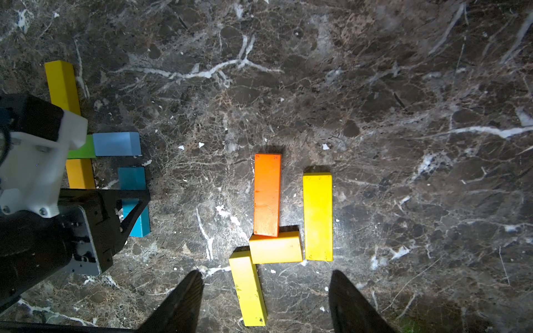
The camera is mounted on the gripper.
[request] What's the span of the short amber-yellow block along its longest direction (centimetres)? Round it. Answer in a sentence.
[reply] I'd say 6 centimetres.
[request] Does the glossy orange bar at (267,194) fit in 1 centimetre of space side to side? Reply YES or NO.
[reply] NO
[request] Compute the real length of the glossy orange bar at (267,194). Answer in centimetres. Round it. Answer in a sentence.
[reply] I'd guess 9 centimetres.
[request] Need to know how long the wide yellow bar at (318,215) is before moving on. Answer in centimetres. Round it. Tell me briefly.
[reply] Maybe 9 centimetres.
[request] I need the width of the short amber-yellow block. Answer in centimetres. Round it. Tell me briefly.
[reply] Somewhere near 3 centimetres.
[request] Now find how far the glossy orange bar at (267,194) is from the long bright yellow bar at (247,287). Answer in centimetres. Round it. Tell me briefly.
[reply] Just about 12 centimetres.
[request] gripper aperture needed for the wide yellow bar at (318,215) (centimetres)? Round it. Tell me briefly.
[reply] Probably around 3 centimetres.
